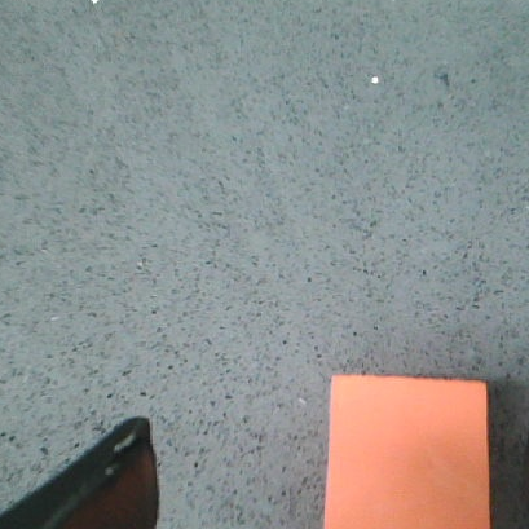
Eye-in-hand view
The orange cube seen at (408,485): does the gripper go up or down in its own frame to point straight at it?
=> down
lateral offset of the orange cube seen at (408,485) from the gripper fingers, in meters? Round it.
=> 0.02 m right
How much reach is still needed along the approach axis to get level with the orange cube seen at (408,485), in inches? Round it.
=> 4 in
